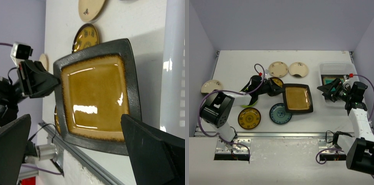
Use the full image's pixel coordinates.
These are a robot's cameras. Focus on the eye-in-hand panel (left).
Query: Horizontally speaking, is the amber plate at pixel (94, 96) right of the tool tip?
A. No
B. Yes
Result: B. Yes
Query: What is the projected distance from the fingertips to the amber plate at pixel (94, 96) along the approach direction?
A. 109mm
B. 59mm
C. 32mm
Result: A. 109mm
